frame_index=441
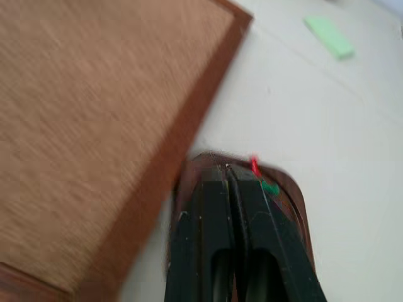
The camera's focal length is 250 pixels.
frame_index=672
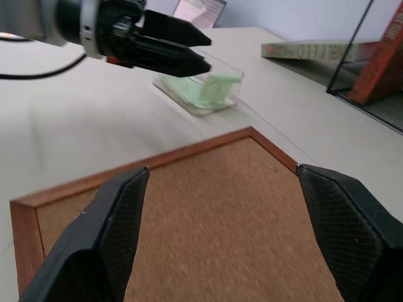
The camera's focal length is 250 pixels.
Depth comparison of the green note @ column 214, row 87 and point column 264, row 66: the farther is point column 264, row 66.
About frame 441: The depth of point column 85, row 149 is 11.3 cm.
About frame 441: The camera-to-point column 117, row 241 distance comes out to 9.8 cm.
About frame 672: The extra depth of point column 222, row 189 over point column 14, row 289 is 8.6 cm.
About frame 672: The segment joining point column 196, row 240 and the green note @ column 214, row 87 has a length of 24.2 cm.
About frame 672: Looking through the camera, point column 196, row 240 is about 20.8 cm away.
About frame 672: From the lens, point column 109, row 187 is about 7.6 cm away.
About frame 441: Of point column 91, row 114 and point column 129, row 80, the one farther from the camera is point column 129, row 80.
